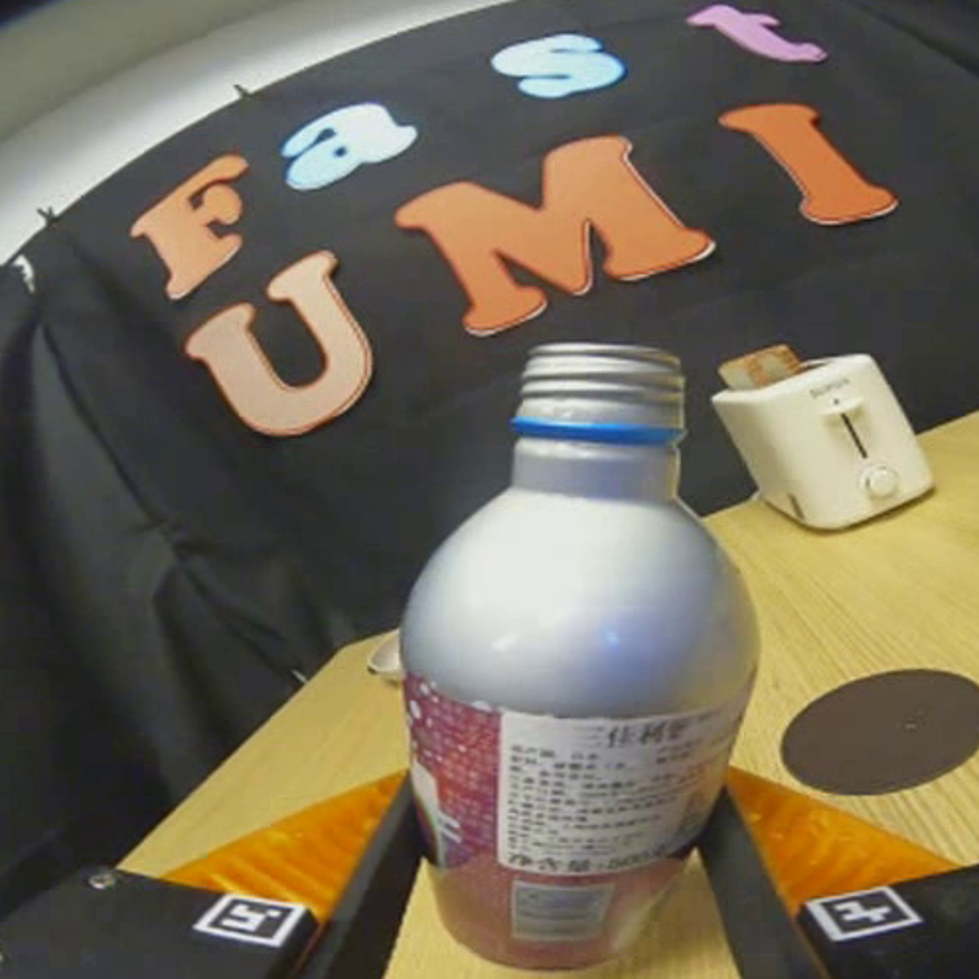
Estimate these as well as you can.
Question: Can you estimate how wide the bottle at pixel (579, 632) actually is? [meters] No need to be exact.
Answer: 0.06

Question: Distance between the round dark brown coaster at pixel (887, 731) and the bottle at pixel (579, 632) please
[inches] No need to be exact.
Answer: 10

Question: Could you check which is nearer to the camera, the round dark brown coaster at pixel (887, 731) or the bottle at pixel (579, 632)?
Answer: bottle

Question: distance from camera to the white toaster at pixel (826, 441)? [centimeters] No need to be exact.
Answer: 51

